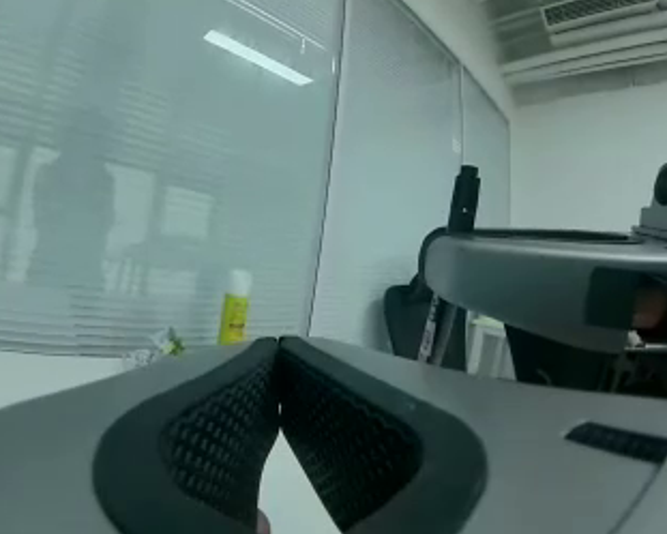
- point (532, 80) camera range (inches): 93.2
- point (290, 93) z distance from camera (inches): 34.3
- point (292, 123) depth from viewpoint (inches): 35.4
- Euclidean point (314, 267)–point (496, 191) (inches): 73.7
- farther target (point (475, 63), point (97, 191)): point (475, 63)
